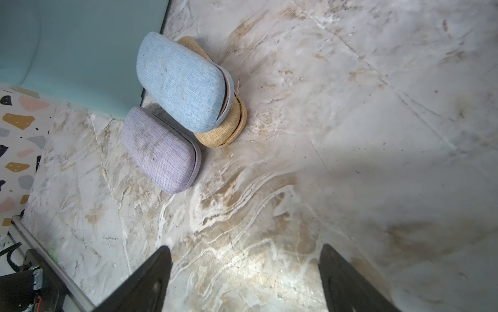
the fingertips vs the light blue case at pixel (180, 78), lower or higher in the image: lower
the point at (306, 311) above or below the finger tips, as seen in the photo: below
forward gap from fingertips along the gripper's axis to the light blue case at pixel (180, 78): 4.1 inches
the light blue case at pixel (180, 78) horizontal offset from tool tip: 2.3 inches to the left
